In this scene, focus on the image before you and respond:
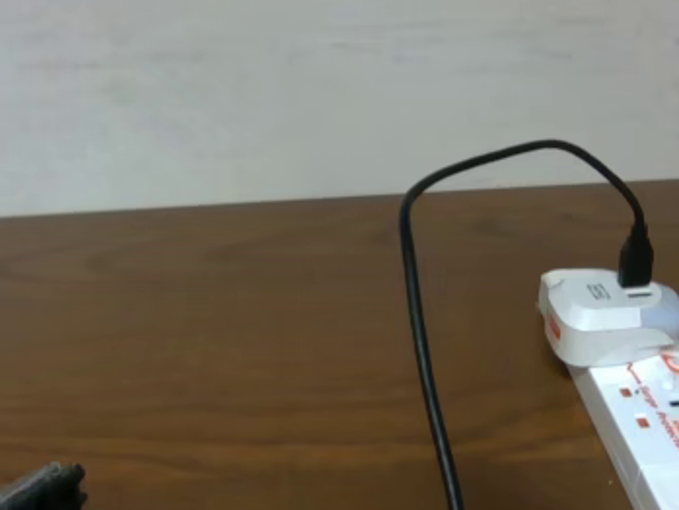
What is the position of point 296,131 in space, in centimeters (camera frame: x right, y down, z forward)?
(-3.9, -11.5, 60.1)

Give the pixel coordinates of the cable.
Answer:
[432,388]

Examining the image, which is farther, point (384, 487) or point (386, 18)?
point (386, 18)

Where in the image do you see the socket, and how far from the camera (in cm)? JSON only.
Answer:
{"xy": [648, 417], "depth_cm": 29.7}

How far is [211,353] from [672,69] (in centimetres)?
47.9

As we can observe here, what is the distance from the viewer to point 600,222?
0.54 m

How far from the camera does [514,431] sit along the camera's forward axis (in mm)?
331

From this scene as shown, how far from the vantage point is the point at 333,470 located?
318mm

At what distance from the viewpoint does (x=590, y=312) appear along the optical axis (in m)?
0.32

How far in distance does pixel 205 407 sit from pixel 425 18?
1.241 feet

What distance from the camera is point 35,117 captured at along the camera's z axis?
0.60 meters

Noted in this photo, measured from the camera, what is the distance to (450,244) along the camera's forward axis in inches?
20.66

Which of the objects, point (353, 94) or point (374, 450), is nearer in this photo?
point (374, 450)

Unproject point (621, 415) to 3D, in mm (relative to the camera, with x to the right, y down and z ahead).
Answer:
(140, 79, 299)

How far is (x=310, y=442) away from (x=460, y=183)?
36.2cm

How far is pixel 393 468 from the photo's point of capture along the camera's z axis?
316mm

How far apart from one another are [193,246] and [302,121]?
0.15 meters

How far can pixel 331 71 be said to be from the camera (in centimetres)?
57.5

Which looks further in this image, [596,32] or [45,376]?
[596,32]
